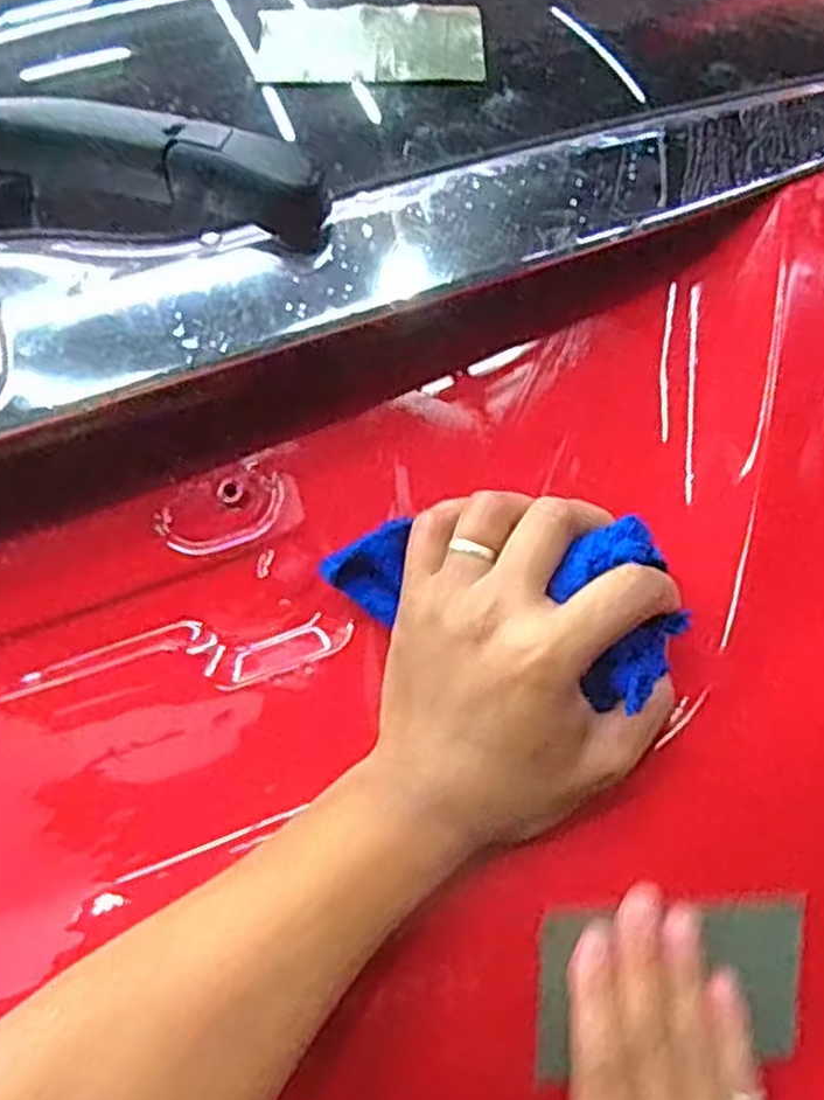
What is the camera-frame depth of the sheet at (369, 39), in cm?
47.5
